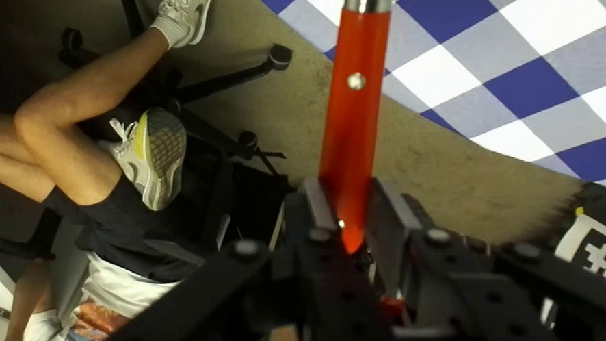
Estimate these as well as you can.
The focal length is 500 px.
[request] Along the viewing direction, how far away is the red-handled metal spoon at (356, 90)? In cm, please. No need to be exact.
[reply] 15
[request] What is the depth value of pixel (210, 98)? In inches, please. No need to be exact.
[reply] 68
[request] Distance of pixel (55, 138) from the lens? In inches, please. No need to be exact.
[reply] 37
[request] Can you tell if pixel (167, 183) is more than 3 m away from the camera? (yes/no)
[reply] No.
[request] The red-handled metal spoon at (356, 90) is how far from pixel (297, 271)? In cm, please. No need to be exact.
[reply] 6
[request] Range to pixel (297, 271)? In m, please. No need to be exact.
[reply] 0.12
